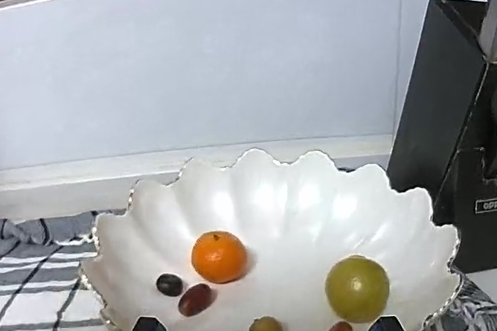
Would the centre of the photo get closer to the knife block at pixel (x=444, y=138) if the knife block at pixel (x=444, y=138) were nudged slightly leftward?
1: no
2: yes
2
Scanning this photo from bottom to top, which of the large orange at pixel (x=216, y=256) or the knife block at pixel (x=444, y=138) do you reach last?
1: the knife block
2: the large orange
1
Sweeping your eyes across from the left edge, would the knife block at pixel (x=444, y=138) be seen before or after the midpoint?
1: after
2: before
1
